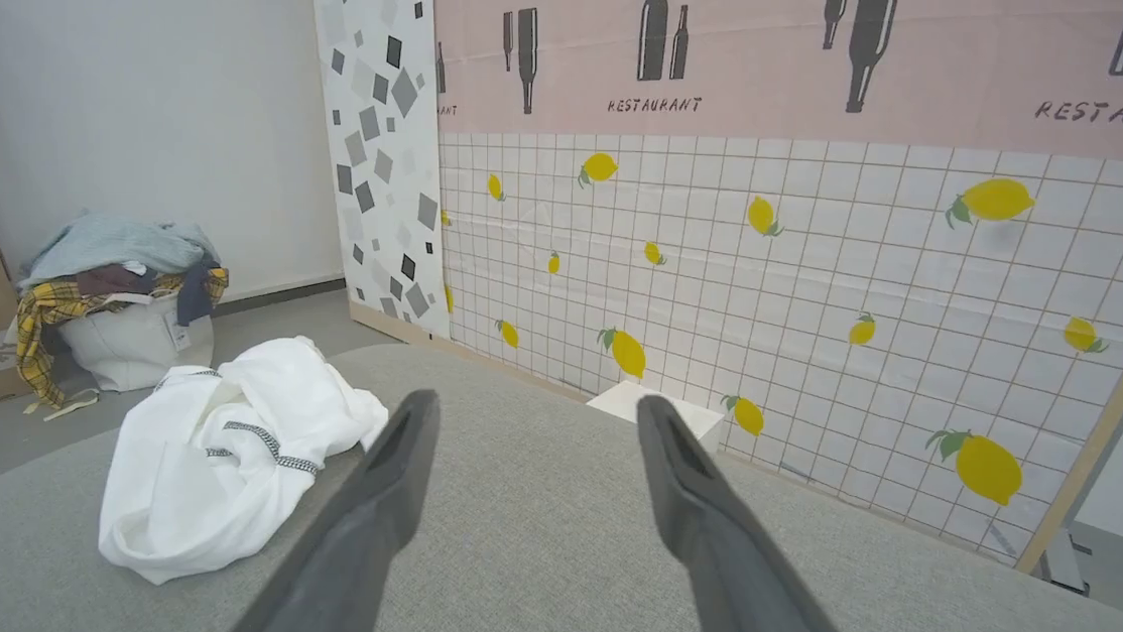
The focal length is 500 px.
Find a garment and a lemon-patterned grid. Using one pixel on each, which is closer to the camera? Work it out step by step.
Garment: pixel (234, 431), depth ≈ 36.4 cm
Lemon-patterned grid: pixel (1005, 300), depth ≈ 61.3 cm
Comparison: 36.4 < 61.3
Answer: garment
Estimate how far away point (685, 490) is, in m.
0.082
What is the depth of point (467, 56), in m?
1.087
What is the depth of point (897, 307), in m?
0.698
